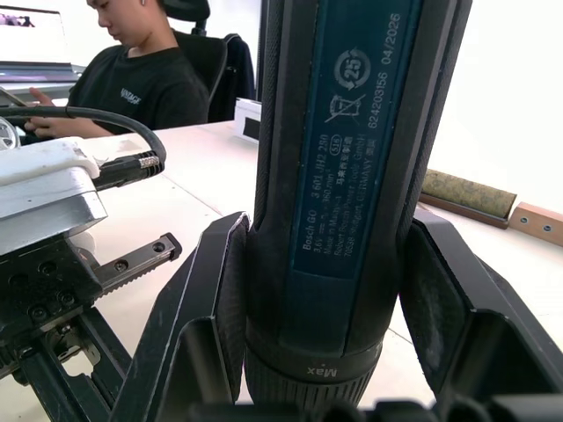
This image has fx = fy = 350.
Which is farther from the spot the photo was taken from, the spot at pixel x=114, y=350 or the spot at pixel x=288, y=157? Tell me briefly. My answer is the spot at pixel x=114, y=350.
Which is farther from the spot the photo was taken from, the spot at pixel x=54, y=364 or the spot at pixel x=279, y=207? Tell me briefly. My answer is the spot at pixel x=54, y=364.
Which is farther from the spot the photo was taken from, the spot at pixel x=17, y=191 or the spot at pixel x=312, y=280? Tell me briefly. My answer is the spot at pixel x=17, y=191.
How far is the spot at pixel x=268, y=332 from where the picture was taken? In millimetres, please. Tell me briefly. Close to 82mm.
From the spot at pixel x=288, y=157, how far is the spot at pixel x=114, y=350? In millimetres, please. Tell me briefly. Best guess: 114mm.
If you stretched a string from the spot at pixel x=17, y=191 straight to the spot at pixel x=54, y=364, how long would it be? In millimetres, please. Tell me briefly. It comes to 64mm.
